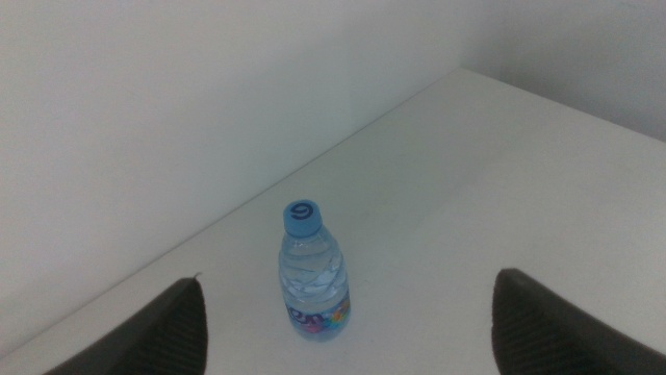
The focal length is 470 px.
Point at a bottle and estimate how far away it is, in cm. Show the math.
Position in the image: (313, 271)
Endpoints: (280, 275), (344, 264)
Apparent size = sqrt((344 - 280)**2 + (275 - 264)**2) = 65 px
True size ~ 5.9 cm
Distance from the camera = focal length * true size / apparent size = 470 * 5.9 / 65 = 42.7 cm
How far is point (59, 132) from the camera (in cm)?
45.4
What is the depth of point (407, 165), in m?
0.72
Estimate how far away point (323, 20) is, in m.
0.61
